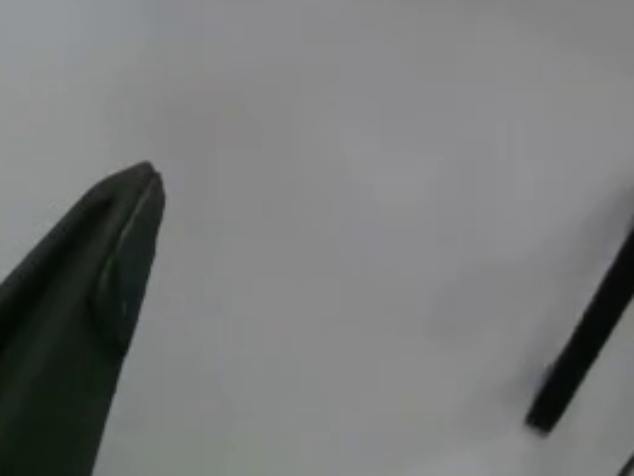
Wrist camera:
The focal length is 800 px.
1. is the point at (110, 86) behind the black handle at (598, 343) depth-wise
Yes.
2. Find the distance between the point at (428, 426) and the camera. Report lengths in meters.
Looking through the camera, the point at (428, 426) is about 0.334m away.
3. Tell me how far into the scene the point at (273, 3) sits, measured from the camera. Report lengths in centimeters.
The camera is separated from the point at (273, 3) by 28.9cm.
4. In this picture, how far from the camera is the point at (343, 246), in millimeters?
In camera coordinates, the point at (343, 246) has a depth of 317mm.
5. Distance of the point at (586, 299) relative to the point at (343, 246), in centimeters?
The distance separating the point at (343, 246) and the point at (586, 299) is roughly 9.7cm.
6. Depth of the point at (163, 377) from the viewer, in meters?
The distance from the camera to the point at (163, 377) is 0.396m.
